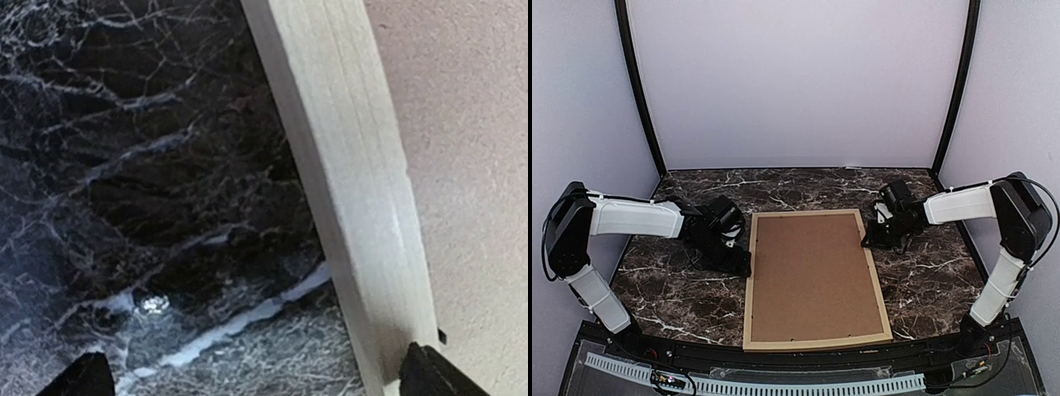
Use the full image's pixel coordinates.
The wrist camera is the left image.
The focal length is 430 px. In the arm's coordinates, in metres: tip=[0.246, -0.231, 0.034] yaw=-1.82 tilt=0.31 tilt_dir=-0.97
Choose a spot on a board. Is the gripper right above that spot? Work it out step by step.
Board: at (507, 75)
Going straight down, the gripper lands at: (241, 326)
Error right in the picture ≈ 0.081 m
Error up in the picture ≈ 0.070 m
Picture right, in the arm's axes = (cos(yaw), sin(yaw)) = (cos(-1.82), sin(-1.82)) = (-0.247, -0.969)
Picture up, in the arm's axes = (-sin(yaw), cos(yaw)) = (0.969, -0.247)
Move = error right * picture right + error up * picture up = 0.081 * (-0.247, -0.969) + 0.070 * (0.969, -0.247) = (0.048, -0.096) m
Target = tip + move = (0.246, -0.231) + (0.048, -0.096) = (0.294, -0.327) m
Length of the move = sqrt(0.048^2 + (-0.096)^2) = 0.107 m
Lined up (within 0.02 m)? 0.107 >= 0.02, so no
